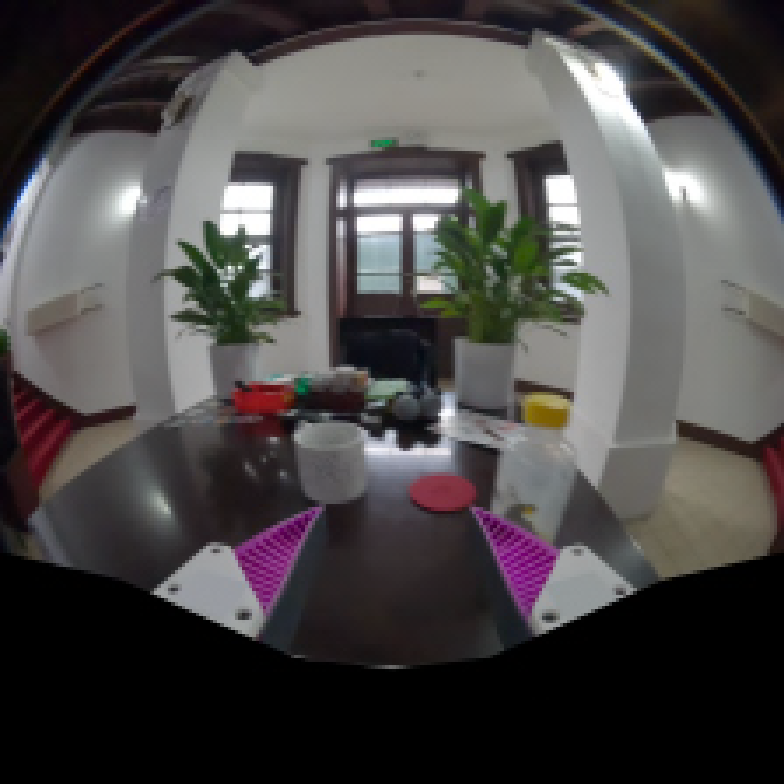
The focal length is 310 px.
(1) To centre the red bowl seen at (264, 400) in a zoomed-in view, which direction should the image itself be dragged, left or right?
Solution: right
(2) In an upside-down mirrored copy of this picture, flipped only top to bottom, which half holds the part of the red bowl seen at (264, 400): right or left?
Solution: left
